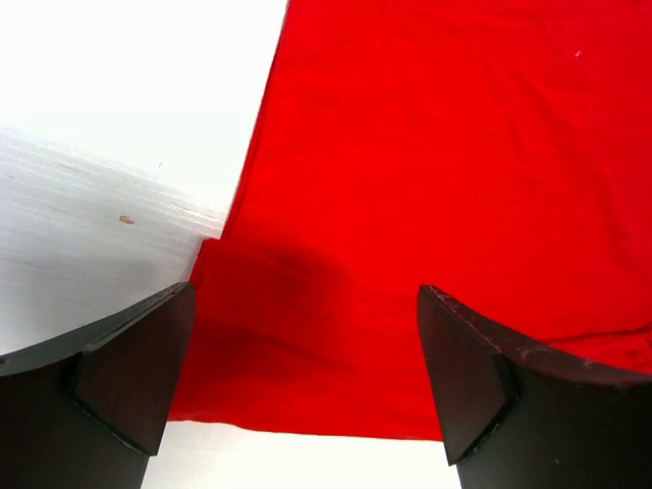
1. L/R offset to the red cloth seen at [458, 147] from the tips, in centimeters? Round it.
right: 9 cm
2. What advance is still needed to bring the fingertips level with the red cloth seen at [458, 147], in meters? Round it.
about 0.11 m
